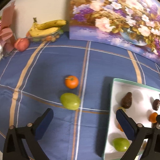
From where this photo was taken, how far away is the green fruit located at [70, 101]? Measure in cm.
The green fruit located at [70, 101] lies at roughly 16.2 cm from the camera.

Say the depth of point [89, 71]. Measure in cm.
Point [89, 71] sits 23.6 cm from the camera.

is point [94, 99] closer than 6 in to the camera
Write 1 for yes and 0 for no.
0

